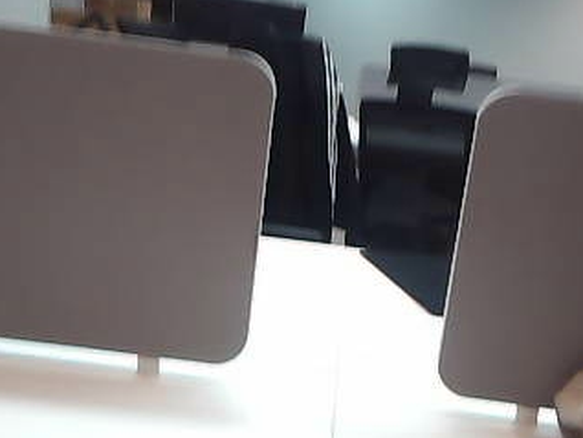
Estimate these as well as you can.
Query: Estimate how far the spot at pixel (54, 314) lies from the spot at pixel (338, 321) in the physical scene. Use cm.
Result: 41 cm
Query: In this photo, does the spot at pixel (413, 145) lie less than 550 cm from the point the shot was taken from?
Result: Yes
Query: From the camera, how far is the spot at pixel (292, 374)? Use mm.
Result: 925 mm
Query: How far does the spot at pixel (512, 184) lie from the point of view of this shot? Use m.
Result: 0.80 m
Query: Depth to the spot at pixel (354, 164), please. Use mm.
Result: 3157 mm
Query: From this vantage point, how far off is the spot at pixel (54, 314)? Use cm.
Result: 87 cm
